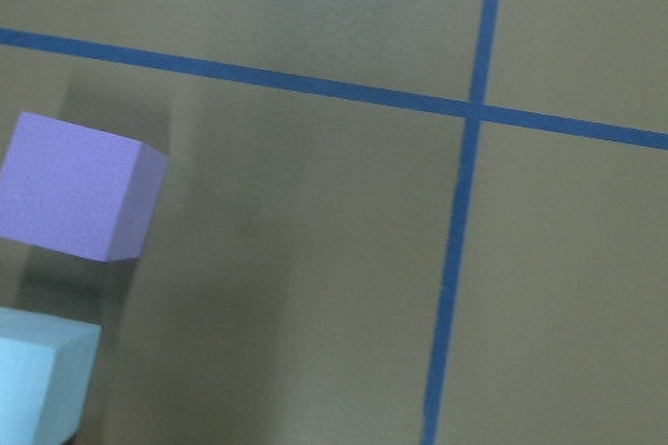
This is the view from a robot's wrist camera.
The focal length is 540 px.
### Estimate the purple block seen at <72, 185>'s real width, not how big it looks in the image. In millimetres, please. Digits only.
80

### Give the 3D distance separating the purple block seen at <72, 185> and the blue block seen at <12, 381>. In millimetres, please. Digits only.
89

